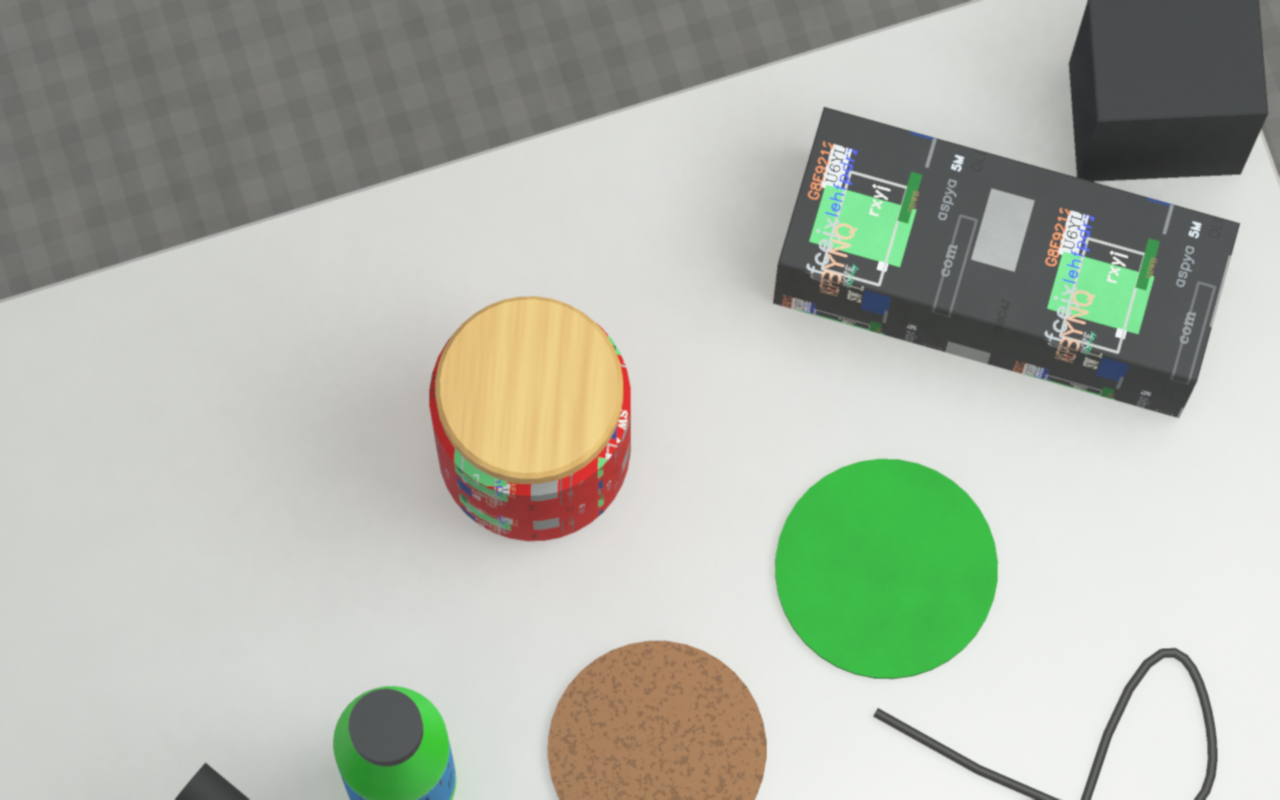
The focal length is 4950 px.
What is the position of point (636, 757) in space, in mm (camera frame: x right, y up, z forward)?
(-2, -155, 2148)

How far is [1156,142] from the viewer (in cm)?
215.3

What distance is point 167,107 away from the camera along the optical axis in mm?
3094

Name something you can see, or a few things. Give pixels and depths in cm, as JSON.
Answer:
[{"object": "box", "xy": [1004, 262], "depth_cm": 212.8}, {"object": "bottle", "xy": [394, 747], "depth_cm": 200.3}]

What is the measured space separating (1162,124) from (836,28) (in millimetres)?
993

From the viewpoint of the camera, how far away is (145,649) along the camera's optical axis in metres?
2.16

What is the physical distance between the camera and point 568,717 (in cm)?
215.2

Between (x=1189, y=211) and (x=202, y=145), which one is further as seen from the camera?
(x=202, y=145)

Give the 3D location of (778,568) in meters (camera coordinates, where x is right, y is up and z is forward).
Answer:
(0.061, -0.074, 2.167)

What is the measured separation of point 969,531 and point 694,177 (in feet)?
0.66

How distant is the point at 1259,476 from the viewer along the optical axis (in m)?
2.18

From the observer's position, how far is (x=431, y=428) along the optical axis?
2185 mm

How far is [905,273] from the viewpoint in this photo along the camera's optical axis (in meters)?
2.13

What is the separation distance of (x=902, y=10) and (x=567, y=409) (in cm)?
109.6

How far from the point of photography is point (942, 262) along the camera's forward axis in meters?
2.13

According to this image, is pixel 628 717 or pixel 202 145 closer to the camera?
pixel 628 717

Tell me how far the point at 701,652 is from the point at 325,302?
230mm

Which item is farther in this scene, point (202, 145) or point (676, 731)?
point (202, 145)
